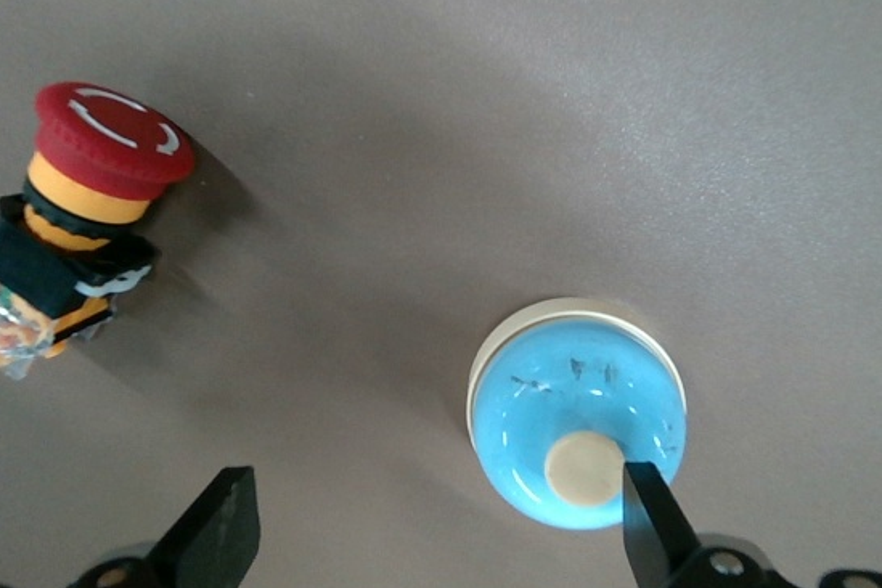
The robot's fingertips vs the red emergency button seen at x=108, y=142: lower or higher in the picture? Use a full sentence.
In the picture, the robot's fingertips appear lower than the red emergency button seen at x=108, y=142.
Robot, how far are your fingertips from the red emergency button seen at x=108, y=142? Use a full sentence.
The Euclidean distance from the gripper fingertips to the red emergency button seen at x=108, y=142 is 11.8 centimeters.
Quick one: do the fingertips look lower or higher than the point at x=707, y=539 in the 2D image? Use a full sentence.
In the 2D image, the fingertips appear higher than the point at x=707, y=539.
